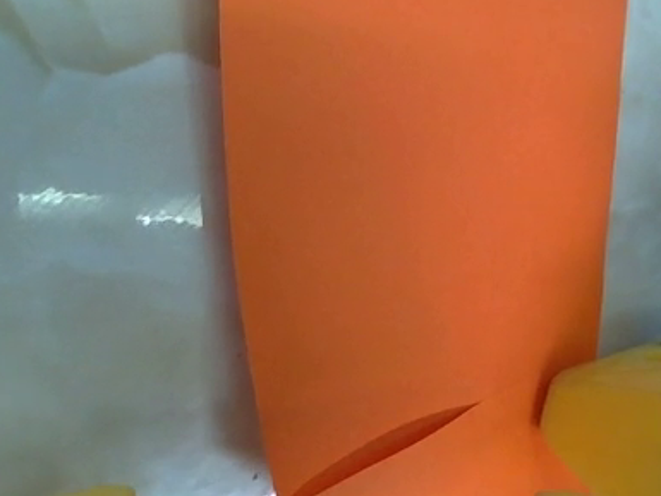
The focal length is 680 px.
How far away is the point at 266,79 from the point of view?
0.11 meters

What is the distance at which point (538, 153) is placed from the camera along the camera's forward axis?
0.14 meters

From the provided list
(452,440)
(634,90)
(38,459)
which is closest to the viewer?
(38,459)

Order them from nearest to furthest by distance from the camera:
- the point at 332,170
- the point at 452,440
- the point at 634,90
the point at 332,170 < the point at 452,440 < the point at 634,90

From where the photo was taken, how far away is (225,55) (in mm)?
109

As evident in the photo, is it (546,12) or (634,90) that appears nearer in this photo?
(546,12)

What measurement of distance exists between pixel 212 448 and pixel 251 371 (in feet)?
0.05

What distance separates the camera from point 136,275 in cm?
10.5

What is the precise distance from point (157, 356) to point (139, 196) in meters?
0.03

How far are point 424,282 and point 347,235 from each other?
0.02 m

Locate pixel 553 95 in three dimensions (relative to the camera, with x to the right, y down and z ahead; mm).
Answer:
(48, -33, 147)

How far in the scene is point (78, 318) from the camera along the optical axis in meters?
0.10

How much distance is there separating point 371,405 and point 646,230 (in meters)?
0.09

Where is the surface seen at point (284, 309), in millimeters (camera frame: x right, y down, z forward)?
(-8, 11, 118)

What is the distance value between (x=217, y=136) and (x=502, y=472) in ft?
0.32

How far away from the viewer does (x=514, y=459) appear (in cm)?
15.0

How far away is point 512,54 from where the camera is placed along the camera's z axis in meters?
0.14

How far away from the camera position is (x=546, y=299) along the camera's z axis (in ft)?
0.49

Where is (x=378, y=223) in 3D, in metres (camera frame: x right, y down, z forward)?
(0.009, -0.004, 0.126)

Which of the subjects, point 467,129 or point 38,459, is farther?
point 467,129

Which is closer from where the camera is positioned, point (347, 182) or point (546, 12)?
point (347, 182)

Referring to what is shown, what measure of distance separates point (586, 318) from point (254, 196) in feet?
0.30

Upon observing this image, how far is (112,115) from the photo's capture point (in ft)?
0.33
